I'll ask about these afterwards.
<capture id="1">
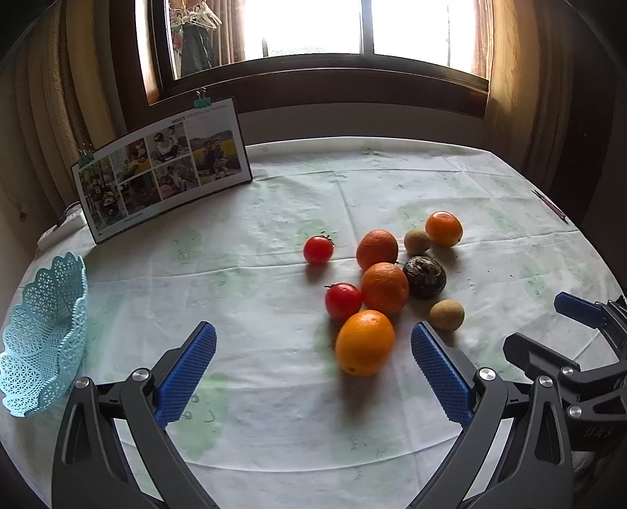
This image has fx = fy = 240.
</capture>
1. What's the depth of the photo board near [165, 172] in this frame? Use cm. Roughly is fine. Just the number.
30
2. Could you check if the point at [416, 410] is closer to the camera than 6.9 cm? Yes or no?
no
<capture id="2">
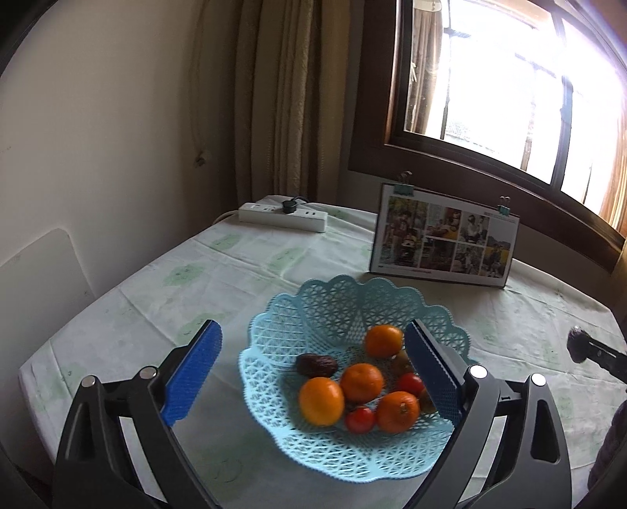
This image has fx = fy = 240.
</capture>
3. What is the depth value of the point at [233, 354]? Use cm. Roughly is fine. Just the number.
23
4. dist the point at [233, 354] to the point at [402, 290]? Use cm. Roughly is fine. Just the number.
20
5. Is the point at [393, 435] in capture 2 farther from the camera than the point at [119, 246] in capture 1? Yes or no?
no
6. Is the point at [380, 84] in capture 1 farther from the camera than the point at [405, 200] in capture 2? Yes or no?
yes
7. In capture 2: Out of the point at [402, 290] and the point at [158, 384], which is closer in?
point at [158, 384]
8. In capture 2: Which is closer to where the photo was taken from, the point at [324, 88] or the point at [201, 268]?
point at [201, 268]
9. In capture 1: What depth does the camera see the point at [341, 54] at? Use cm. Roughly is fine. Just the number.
59
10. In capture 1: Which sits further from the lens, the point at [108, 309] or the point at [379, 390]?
point at [108, 309]
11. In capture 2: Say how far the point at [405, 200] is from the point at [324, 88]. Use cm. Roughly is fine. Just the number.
50
